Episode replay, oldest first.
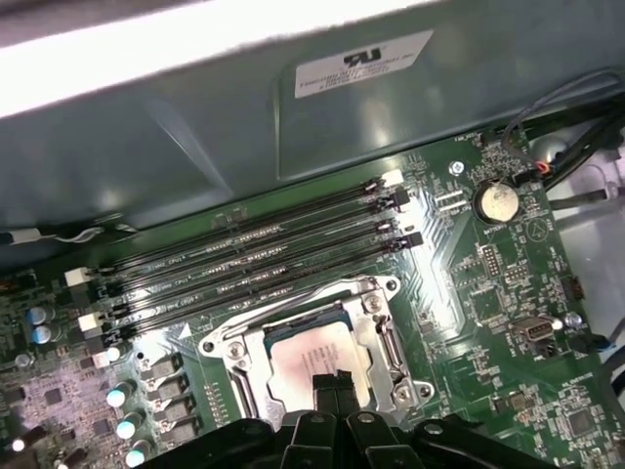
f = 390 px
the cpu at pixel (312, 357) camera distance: 18.2 cm
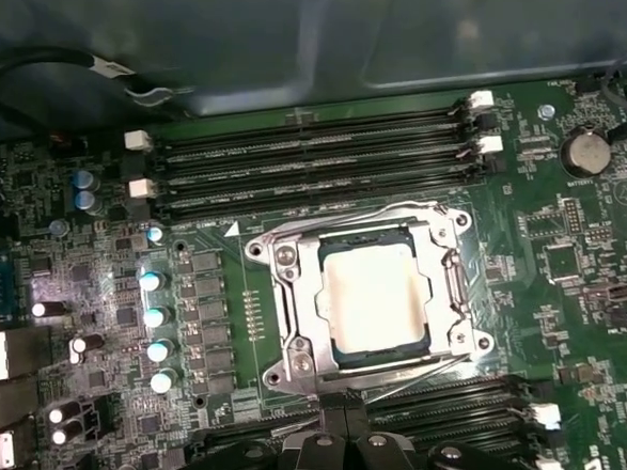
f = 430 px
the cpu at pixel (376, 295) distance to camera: 17.9 cm
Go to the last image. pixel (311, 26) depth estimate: 14.4 cm
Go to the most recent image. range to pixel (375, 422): 17.6 cm
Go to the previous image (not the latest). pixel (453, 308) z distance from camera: 19.7 cm
